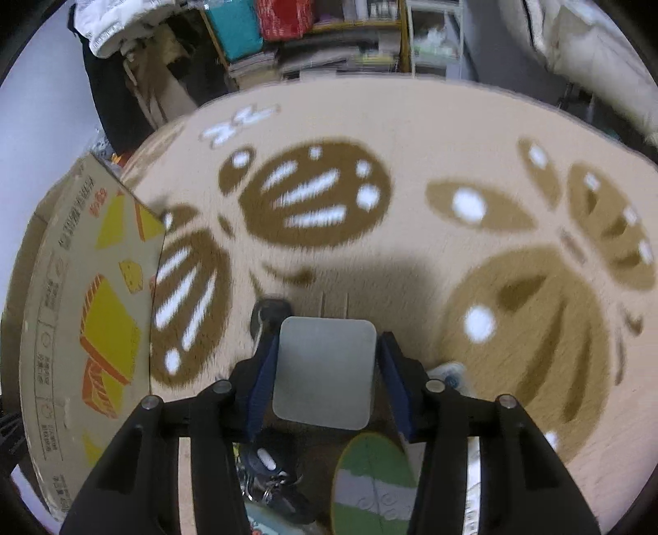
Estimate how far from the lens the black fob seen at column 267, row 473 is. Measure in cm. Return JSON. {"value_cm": 10.0}
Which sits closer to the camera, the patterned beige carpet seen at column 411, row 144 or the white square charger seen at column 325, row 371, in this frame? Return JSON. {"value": "white square charger"}
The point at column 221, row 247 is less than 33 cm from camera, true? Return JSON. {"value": true}
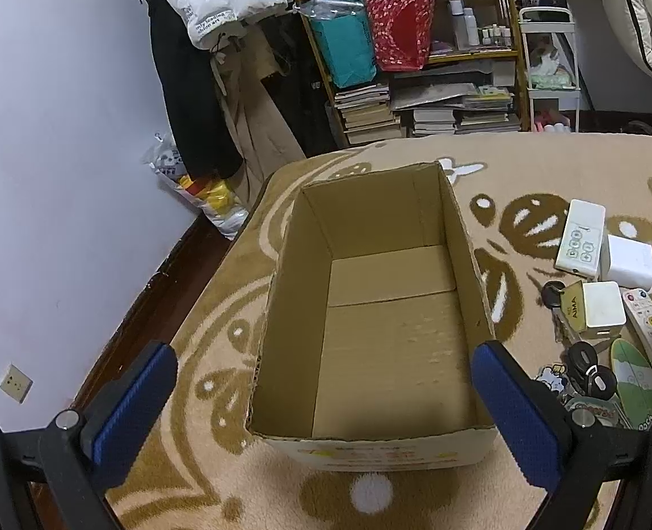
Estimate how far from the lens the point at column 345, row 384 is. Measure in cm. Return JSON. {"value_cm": 30.1}
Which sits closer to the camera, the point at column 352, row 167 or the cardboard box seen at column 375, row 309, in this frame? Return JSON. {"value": "cardboard box seen at column 375, row 309"}
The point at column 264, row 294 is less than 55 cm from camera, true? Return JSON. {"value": true}
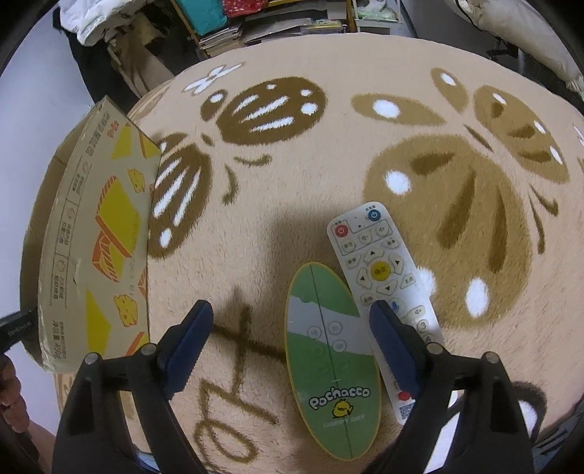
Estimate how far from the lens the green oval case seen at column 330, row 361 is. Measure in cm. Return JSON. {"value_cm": 12.3}
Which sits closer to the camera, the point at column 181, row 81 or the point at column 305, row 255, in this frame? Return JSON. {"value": "point at column 305, row 255"}
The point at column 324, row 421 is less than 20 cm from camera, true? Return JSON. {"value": true}
